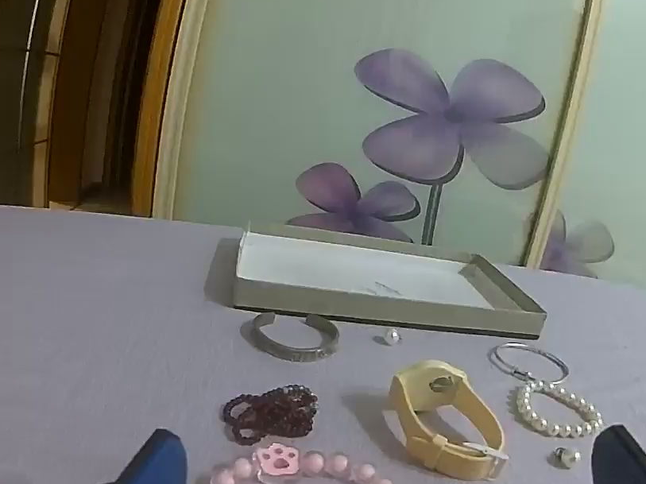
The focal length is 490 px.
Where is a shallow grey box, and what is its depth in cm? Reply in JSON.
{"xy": [379, 311], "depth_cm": 41.7}
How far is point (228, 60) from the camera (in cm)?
79.1
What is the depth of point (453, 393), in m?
0.302
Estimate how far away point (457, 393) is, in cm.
30.1
